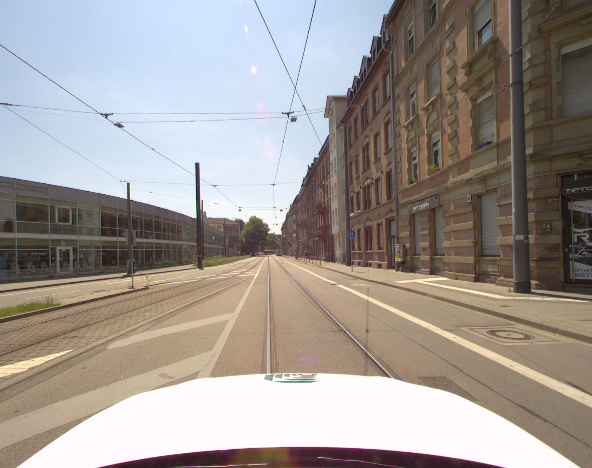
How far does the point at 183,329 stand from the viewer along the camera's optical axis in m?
6.31

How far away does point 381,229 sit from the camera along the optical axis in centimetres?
2362

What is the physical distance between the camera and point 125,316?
25.5ft

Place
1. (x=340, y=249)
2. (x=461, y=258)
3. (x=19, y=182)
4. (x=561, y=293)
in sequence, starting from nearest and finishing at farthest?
1. (x=561, y=293)
2. (x=461, y=258)
3. (x=19, y=182)
4. (x=340, y=249)

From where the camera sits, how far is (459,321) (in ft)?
22.3

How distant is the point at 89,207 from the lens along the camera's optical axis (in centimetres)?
2879

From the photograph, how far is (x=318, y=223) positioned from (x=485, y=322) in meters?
45.7

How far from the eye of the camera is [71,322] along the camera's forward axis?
7.13 meters

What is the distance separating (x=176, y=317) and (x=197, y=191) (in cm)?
3418

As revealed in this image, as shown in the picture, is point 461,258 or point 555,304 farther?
point 461,258

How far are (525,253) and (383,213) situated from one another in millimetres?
13763

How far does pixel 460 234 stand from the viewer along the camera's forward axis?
1366 cm

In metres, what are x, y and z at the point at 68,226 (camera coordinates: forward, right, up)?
(25.83, -18.58, 0.60)

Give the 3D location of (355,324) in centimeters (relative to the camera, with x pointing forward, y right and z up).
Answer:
(663, 122, -185)

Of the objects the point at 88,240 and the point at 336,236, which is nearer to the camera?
the point at 88,240

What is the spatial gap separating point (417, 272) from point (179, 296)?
12.1 metres

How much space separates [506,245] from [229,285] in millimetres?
11130

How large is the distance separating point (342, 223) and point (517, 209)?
25103 mm

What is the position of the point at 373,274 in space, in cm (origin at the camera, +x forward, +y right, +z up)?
(1872, 446, -235)

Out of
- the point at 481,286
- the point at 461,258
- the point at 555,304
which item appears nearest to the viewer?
the point at 555,304

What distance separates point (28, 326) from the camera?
693 cm

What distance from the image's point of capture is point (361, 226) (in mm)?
28369

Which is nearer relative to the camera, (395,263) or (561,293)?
(561,293)
